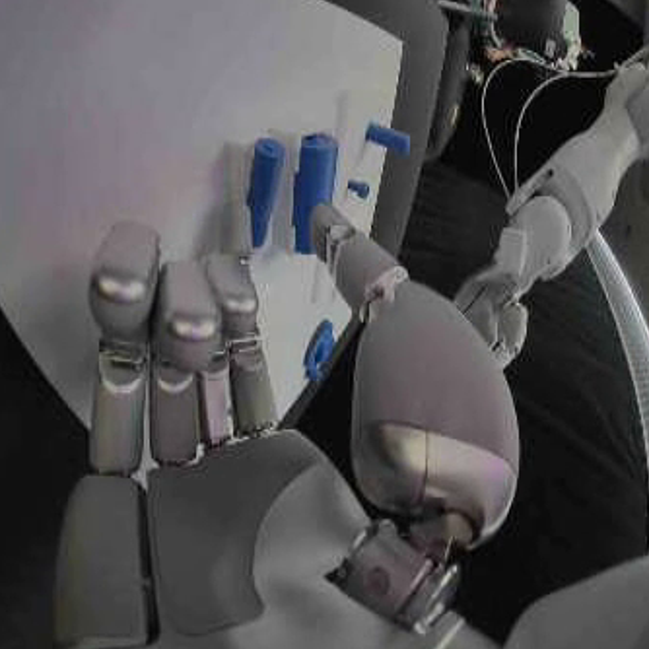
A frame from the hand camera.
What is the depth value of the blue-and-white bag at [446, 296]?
This image doesn't seem to have a blue-and-white bag in it.
Locate a peg with one point.
[321, 348]
